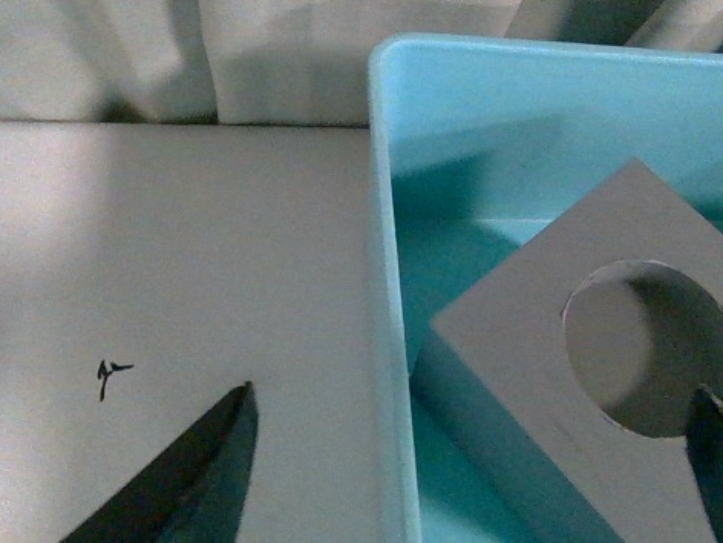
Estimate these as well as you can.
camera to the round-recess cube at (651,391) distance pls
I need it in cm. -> Roughly 16.6 centimeters
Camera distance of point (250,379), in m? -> Roughly 0.242 meters
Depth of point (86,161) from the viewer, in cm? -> Roughly 27.3 centimeters
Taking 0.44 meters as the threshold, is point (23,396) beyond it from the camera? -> No
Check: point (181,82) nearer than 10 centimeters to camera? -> No
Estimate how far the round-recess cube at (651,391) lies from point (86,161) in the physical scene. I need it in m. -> Roughly 0.242 meters
